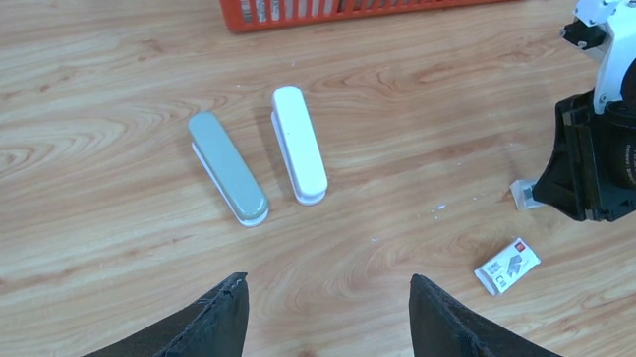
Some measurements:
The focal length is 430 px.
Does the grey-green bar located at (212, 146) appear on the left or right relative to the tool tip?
left

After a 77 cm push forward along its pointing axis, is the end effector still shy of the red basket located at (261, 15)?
nope

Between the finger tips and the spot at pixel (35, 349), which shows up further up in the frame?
the finger tips

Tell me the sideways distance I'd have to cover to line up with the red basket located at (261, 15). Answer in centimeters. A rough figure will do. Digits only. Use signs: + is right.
-7

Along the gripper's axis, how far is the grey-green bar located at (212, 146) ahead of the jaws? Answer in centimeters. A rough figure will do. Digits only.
21

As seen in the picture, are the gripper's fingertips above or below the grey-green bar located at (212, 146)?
below

